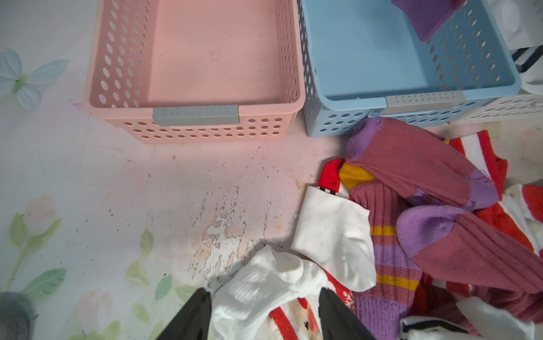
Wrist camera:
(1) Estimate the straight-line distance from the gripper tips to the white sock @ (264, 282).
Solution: 4.4 inches, roughly.
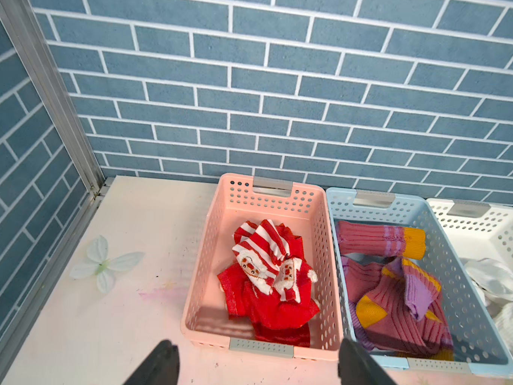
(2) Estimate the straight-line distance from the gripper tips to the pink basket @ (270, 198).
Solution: 17.4 inches, roughly.
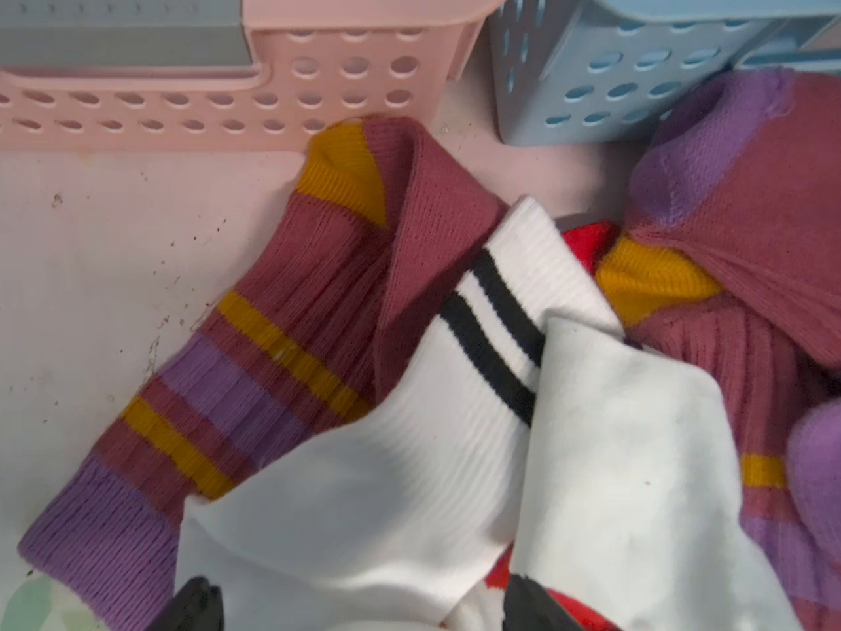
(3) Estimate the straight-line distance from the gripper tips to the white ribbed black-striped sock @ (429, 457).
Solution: 2.2 inches, roughly.
